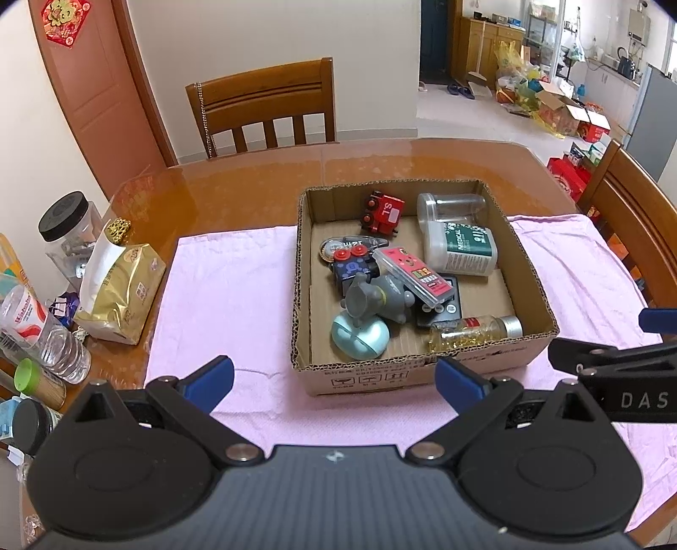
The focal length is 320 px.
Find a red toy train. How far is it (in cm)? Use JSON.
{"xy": [383, 212], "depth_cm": 38.5}
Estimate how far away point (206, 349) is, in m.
0.340
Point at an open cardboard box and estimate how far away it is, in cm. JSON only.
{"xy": [533, 296], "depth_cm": 28.4}
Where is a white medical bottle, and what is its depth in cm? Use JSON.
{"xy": [461, 250], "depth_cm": 32.4}
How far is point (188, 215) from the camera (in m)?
0.493
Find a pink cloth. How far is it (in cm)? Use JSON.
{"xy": [228, 288], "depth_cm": 39.1}
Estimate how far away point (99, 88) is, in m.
1.105
